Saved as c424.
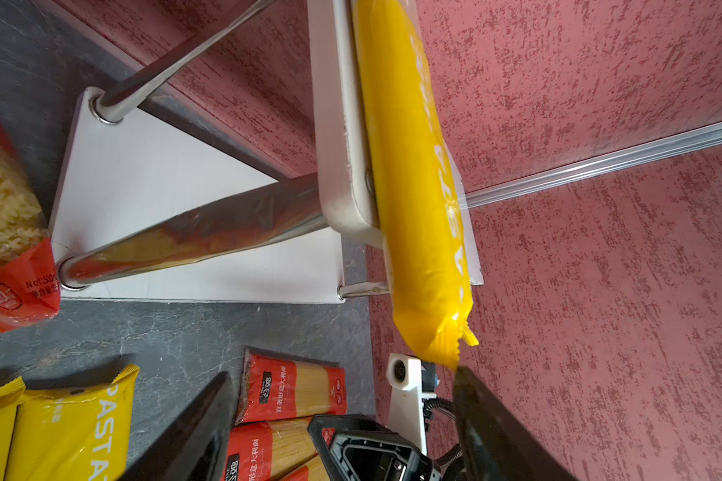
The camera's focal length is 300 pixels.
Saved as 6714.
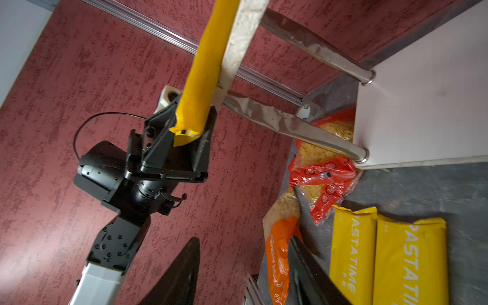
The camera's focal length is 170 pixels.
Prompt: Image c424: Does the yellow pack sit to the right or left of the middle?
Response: Left.

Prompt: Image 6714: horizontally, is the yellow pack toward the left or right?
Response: Right.

